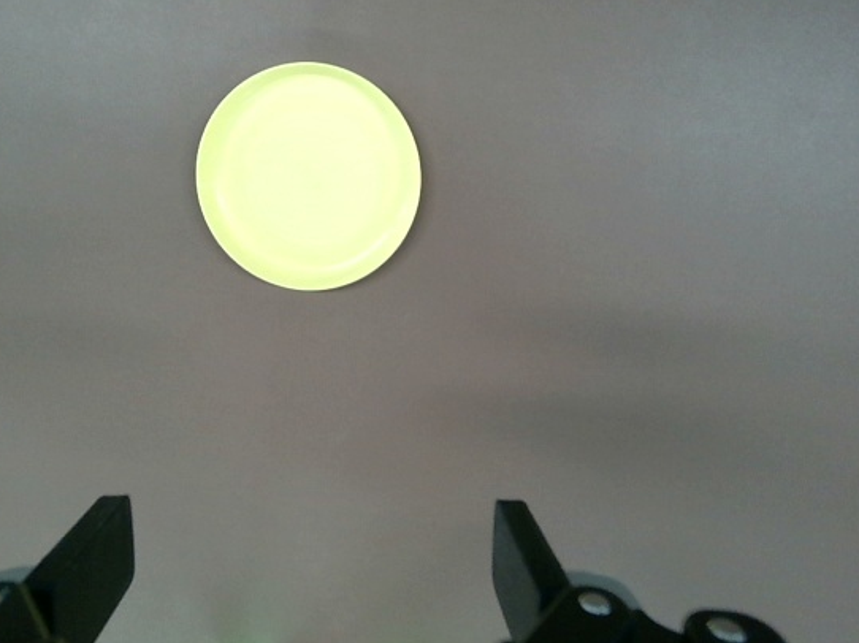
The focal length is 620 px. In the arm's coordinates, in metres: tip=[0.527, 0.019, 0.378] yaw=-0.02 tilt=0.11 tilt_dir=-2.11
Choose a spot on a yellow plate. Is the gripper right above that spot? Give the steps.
Yellow plate: at (309, 162)
Spot straight below the gripper: (367, 270)
Offset right in the image ≈ -0.048 m
Offset up in the image ≈ 0.090 m
Image right, in the arm's axes = (cos(yaw), sin(yaw)) = (cos(-0.02), sin(-0.02)) = (1.000, -0.020)
Image up, in the arm's axes = (-sin(yaw), cos(yaw)) = (0.020, 1.000)
Move = offset right × image right + offset up × image up = -0.048 × (1.000, -0.020) + 0.090 × (0.020, 1.000) = (-0.046, 0.091) m
New position = tip + move = (0.527, 0.019) + (-0.046, 0.091) = (0.481, 0.110) m
Length of the move = √((-0.046)² + 0.091²) = 0.102 m
Lined up (within 0.02 m)? 0.102 ≥ 0.02, so no
